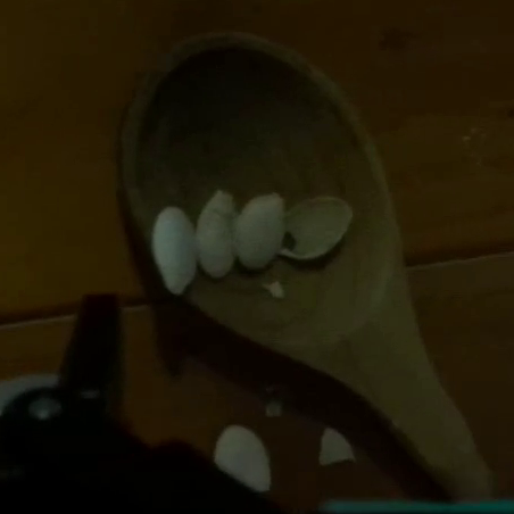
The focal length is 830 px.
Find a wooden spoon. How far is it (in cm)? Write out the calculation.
Pixel: (241, 126)
Opposite edges: (205, 315), (400, 246)
Apparent size = sqrt((400 - 205)**2 + (315 - 246)**2) = 207 px
Real size ~ 4.8 cm
Distance = focal length * real size / apparent size = 830 * 4.8 / 207 = 19.2 cm
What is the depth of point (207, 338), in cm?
19.2
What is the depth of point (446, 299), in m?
0.212
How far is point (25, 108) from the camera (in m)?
0.175
